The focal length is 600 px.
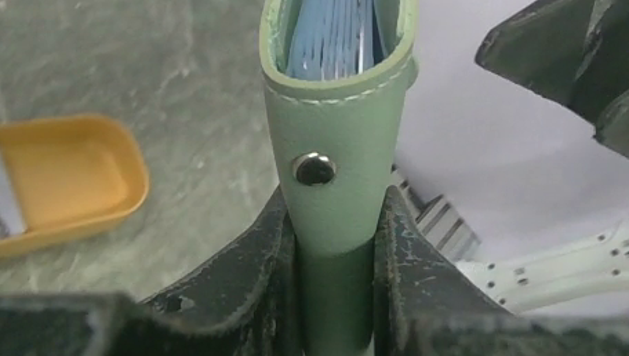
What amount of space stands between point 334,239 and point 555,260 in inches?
19.79

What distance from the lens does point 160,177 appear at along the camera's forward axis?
62.9 centimetres

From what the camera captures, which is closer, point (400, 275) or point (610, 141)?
point (400, 275)

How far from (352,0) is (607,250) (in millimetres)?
516

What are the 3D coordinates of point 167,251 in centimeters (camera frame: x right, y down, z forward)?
(-13.9, 6.9, 59.6)

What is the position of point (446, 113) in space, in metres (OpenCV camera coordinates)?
(0.187, -0.091, 0.827)

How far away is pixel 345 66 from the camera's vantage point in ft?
0.316

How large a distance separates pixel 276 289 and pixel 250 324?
16 millimetres

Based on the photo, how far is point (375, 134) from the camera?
9.3cm

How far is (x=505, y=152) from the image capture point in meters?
0.801

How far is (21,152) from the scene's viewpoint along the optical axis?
1.788ft

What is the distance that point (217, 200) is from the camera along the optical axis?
0.657 metres

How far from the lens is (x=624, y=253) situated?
1.747 ft

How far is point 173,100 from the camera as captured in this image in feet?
2.240

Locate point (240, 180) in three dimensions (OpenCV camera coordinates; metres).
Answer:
(-0.081, 0.001, 0.687)

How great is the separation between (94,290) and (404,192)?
46.4cm

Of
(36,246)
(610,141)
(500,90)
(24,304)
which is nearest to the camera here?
(24,304)

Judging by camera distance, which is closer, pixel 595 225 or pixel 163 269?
pixel 163 269

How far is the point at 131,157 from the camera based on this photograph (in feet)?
1.906

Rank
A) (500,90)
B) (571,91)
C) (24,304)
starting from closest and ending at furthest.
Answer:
(24,304) → (571,91) → (500,90)

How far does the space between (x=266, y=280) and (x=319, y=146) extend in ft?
0.070

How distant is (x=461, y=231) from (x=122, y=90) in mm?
510

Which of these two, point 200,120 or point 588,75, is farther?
point 200,120
